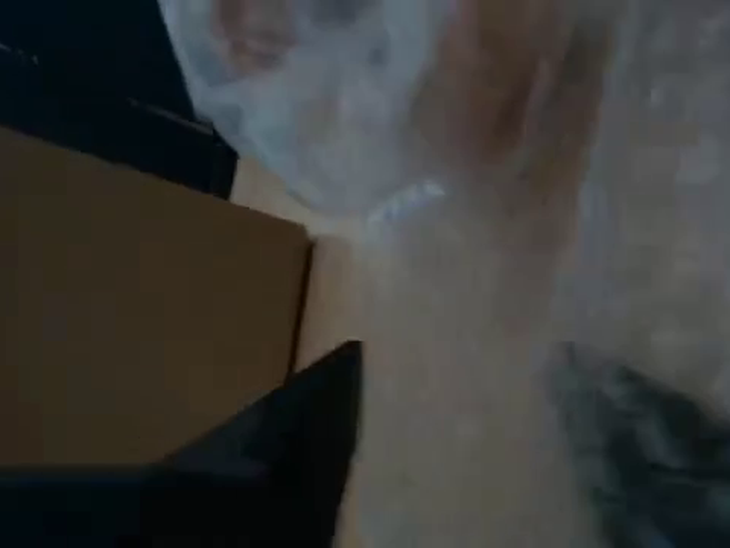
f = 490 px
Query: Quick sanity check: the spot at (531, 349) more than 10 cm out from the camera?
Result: Yes
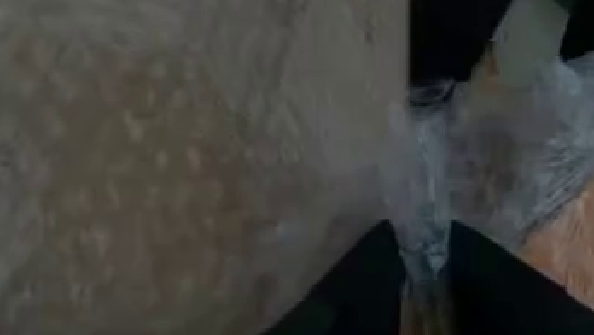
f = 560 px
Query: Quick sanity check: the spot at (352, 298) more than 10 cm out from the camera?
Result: No
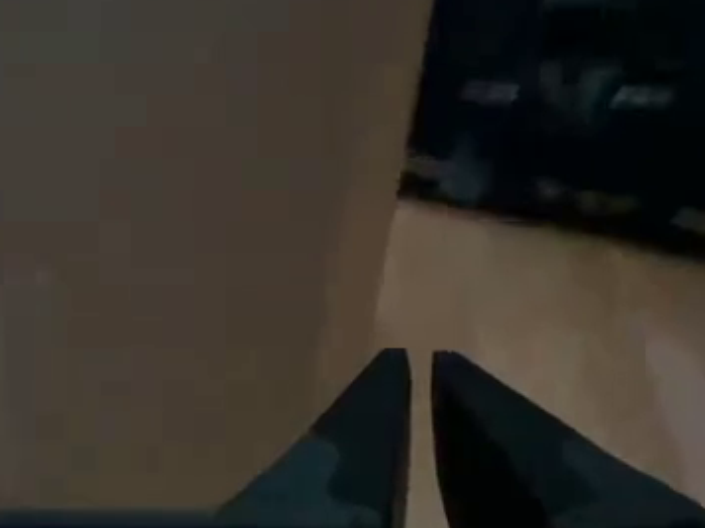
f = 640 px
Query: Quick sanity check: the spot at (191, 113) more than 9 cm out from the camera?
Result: Yes
